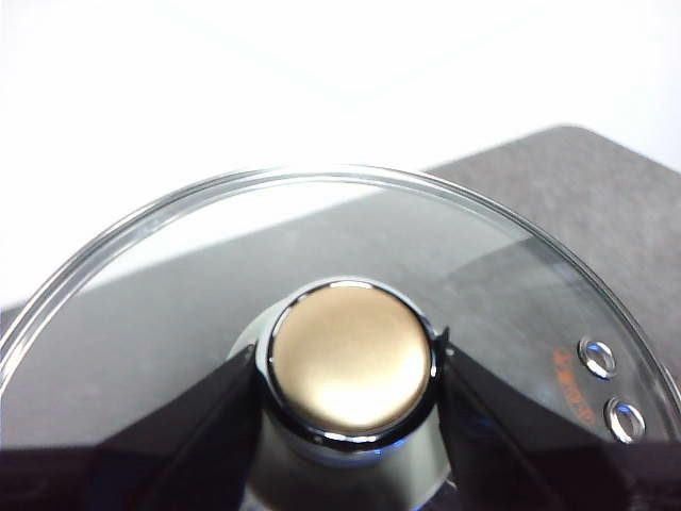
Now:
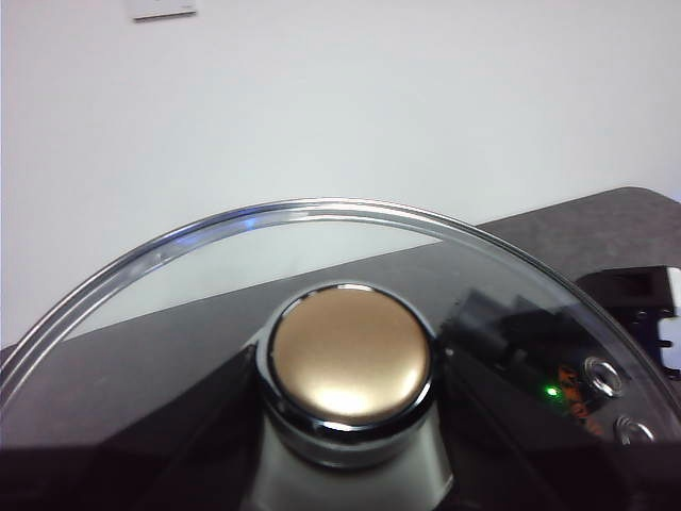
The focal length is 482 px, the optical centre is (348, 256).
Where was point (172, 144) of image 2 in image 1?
out of view
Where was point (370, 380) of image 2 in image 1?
moved
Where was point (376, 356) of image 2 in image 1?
moved
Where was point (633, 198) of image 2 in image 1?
[567, 138]
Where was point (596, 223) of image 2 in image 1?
[531, 168]
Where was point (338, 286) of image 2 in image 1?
moved
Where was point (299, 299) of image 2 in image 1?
moved
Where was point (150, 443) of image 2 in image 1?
on the gripper
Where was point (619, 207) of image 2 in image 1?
[554, 148]
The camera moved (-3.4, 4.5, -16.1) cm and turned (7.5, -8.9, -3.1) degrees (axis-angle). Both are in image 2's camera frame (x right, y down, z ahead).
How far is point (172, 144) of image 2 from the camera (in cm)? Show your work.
In image 1: out of view, so can't triangulate
Depth ≈ 74.0 cm
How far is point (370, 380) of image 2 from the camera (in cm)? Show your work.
In image 1: it moved, so can't triangulate
Depth ≈ 10.0 cm
